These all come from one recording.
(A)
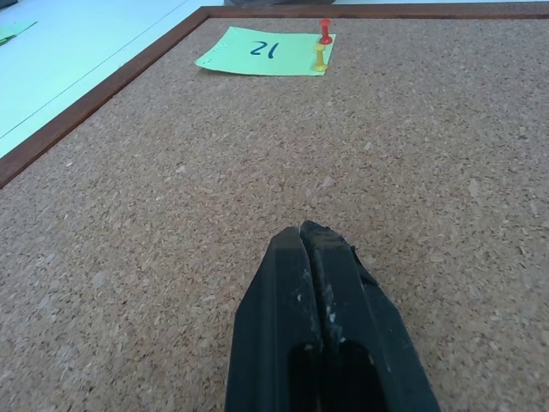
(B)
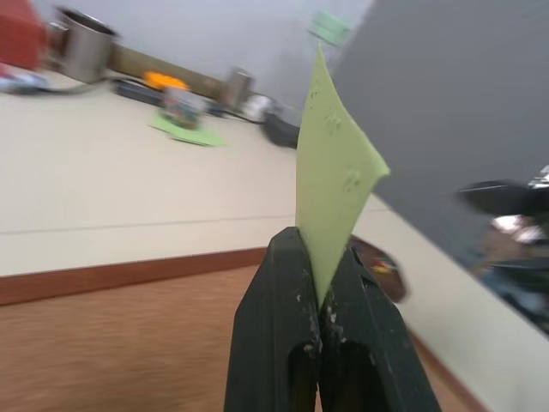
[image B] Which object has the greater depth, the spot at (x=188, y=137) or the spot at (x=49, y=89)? the spot at (x=188, y=137)
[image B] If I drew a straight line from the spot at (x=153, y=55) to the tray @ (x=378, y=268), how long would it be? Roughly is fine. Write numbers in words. twenty-one inches
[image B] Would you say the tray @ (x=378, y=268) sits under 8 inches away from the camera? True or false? false
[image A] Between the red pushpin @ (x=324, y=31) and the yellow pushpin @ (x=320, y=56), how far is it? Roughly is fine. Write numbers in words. one inch
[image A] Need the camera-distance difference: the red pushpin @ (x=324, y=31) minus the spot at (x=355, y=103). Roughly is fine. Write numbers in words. two inches
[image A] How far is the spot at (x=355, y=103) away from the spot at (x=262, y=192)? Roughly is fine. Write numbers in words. three inches
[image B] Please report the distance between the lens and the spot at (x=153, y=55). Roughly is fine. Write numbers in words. twenty-four inches
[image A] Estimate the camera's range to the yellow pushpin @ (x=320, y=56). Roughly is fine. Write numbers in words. seven inches
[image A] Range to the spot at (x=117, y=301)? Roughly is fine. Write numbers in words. four inches
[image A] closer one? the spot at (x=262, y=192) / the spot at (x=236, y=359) the spot at (x=236, y=359)
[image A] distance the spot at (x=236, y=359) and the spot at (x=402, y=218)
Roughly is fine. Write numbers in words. three inches
